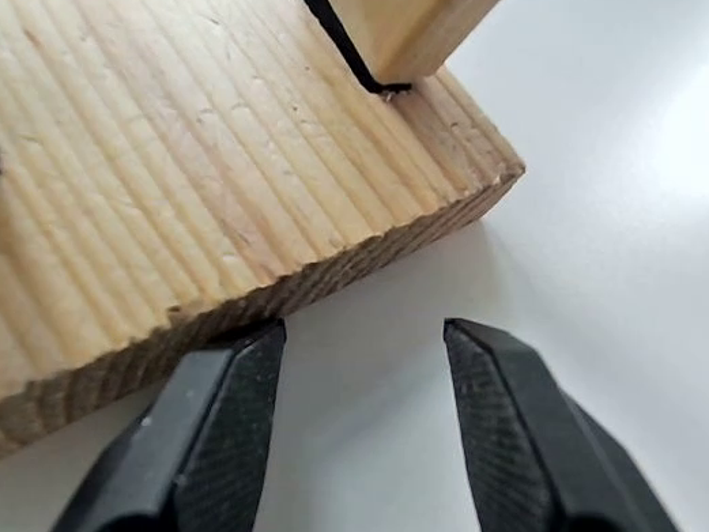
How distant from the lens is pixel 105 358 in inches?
2.84

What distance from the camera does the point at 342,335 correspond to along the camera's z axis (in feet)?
0.344

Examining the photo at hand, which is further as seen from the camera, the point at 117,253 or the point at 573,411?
the point at 117,253

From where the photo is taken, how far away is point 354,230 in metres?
0.095

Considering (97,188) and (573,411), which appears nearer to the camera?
(573,411)

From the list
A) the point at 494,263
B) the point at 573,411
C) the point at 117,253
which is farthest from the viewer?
the point at 494,263

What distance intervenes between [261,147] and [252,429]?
0.202 ft

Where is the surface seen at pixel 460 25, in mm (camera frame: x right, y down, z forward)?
(26, -59, 107)

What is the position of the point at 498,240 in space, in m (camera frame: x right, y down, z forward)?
(0.049, -0.009, 0.139)

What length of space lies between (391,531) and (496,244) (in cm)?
9.3

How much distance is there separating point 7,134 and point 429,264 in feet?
0.328

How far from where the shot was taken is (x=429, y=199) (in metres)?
0.108

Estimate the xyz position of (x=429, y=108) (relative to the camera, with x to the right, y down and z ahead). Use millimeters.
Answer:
(22, -45, 124)

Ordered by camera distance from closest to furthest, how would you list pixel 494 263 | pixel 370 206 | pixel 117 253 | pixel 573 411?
pixel 573 411 < pixel 117 253 < pixel 370 206 < pixel 494 263

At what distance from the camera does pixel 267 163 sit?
97mm

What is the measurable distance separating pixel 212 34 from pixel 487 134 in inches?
3.13

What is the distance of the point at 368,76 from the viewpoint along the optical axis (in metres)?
0.119

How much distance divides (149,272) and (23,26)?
0.065 m

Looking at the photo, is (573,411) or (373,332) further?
(373,332)

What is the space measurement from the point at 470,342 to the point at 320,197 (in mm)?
47

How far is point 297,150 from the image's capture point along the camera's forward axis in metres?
0.101

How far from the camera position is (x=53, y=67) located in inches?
3.69

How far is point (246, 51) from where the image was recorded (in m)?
0.112
